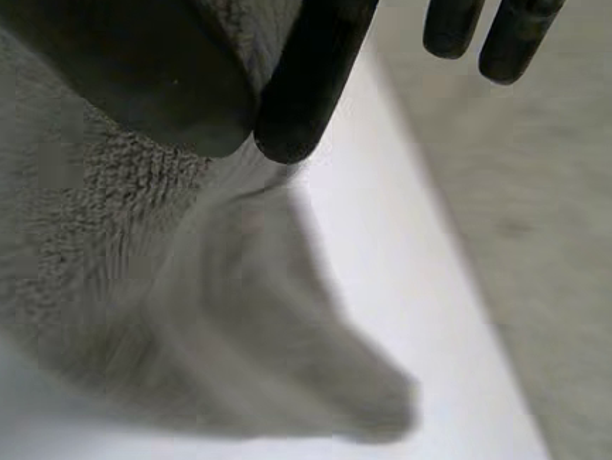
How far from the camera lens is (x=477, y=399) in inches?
22.82

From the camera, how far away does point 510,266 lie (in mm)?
671

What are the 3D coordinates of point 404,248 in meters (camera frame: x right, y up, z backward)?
(0.105, -0.019, -0.604)

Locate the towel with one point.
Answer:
[20, 197]

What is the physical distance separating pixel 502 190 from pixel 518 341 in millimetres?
179

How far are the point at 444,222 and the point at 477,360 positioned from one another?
173 mm

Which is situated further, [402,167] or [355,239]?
[402,167]

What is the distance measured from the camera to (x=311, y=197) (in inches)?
20.31

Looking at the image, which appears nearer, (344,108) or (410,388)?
(410,388)

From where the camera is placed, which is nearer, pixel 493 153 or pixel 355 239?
pixel 355 239

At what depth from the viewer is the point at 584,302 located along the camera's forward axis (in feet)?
2.06

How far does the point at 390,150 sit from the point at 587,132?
0.709ft

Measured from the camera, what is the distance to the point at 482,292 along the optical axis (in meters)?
0.69

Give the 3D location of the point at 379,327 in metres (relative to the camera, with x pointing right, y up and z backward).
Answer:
(0.066, -0.087, -0.509)

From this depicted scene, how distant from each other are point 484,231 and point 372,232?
0.635 ft

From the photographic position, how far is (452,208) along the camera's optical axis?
27.95 inches

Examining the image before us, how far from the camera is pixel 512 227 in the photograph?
2.195 feet

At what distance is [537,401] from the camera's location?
25.77 inches
